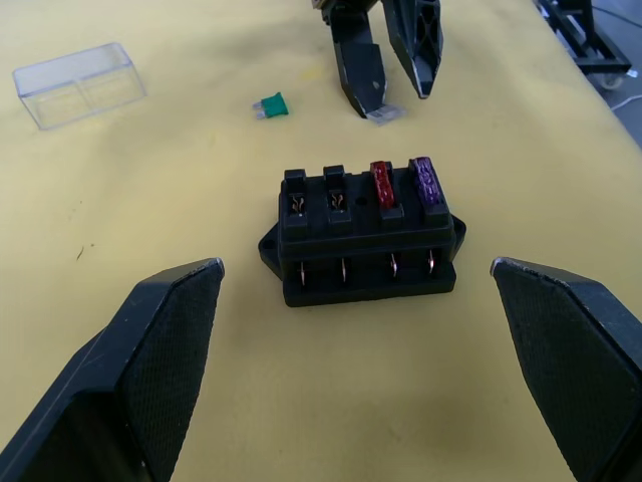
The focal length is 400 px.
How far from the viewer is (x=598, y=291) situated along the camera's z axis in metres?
0.072

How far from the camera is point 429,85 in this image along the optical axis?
187mm

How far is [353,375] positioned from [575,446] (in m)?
0.068

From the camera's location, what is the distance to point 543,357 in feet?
0.266

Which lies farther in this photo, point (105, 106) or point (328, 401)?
point (105, 106)

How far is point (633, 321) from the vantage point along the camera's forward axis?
0.065 metres

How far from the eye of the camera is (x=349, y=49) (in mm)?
223

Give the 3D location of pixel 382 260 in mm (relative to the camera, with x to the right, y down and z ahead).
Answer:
(22, 8, 141)

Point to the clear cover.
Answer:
(77,82)

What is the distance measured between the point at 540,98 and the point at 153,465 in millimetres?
246

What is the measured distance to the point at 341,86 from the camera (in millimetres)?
227

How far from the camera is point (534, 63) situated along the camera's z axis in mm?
243

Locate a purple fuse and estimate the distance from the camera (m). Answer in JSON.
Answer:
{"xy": [428, 182], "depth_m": 0.133}

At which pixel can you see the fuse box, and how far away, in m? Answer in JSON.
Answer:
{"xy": [361, 236], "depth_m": 0.133}

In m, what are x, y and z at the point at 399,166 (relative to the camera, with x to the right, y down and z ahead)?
(0.038, -0.034, 0.190)

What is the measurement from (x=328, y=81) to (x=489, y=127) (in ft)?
0.320

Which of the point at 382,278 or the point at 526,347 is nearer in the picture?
the point at 526,347

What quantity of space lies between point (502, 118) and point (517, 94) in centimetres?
2.7

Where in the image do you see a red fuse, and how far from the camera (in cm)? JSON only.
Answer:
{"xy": [386, 186], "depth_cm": 13.5}

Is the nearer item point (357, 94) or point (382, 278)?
point (382, 278)

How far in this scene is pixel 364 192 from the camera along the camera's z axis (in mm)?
146
